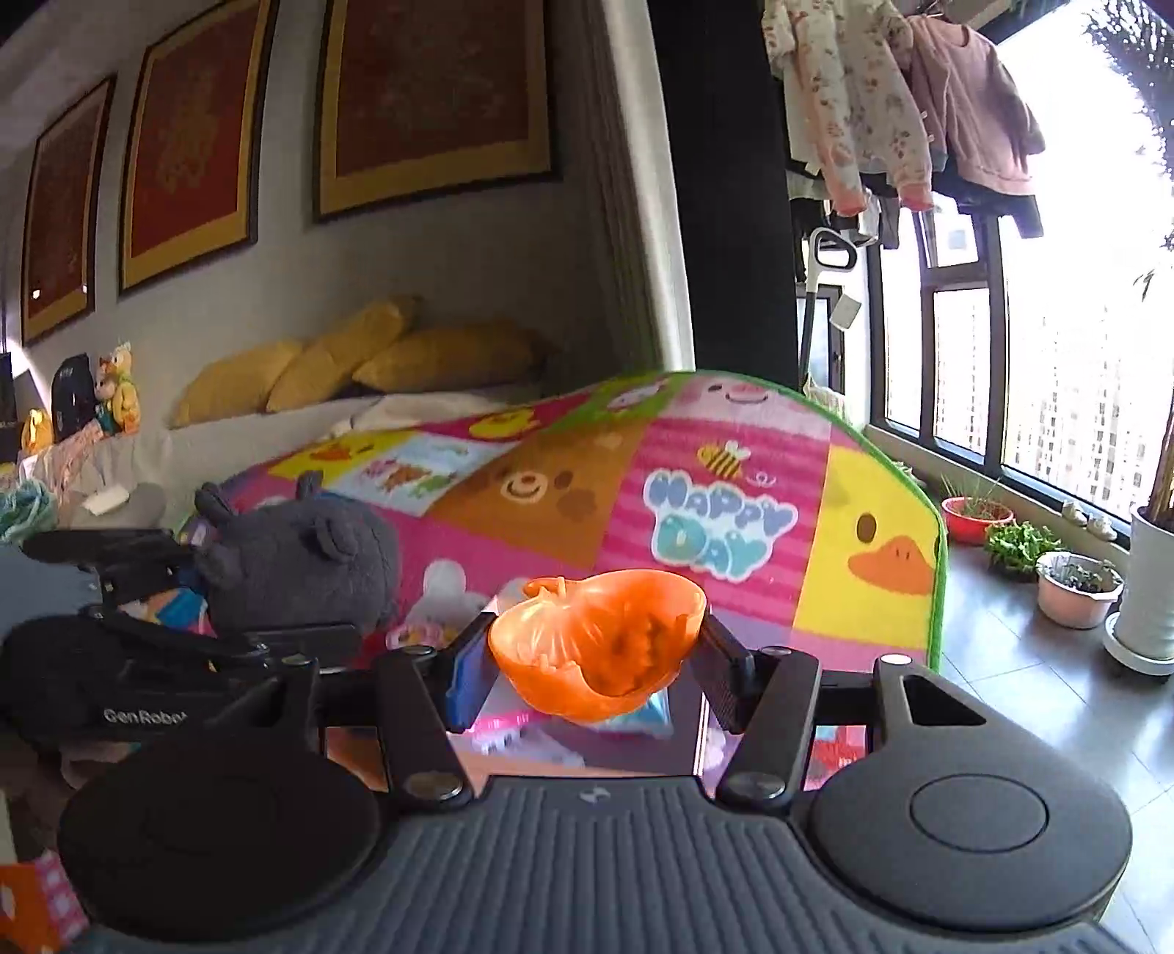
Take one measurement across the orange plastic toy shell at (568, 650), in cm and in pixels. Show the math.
Real size ≈ 4.6 cm
Opposite edges: (493, 658), (698, 638)
Apparent size = √((698 - 493)² + (658 - 638)²) = 206 px
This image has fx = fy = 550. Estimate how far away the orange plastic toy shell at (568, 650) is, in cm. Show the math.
Depth = focal length · real size / apparent size = 550 · 4.6 / 206 = 12.3 cm
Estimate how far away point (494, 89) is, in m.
1.10
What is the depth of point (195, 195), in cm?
116.7
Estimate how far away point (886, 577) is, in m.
0.46
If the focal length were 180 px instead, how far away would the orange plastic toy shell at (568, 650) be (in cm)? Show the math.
Depth = focal length · real size / apparent size = 180 · 4.6 / 206 = 4.0 cm
